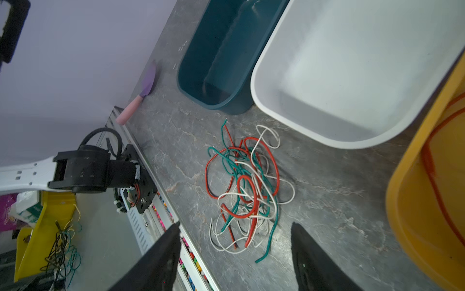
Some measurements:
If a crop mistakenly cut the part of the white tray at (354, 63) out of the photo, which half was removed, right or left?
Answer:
right
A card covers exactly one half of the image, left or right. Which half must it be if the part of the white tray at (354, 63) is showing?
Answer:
left
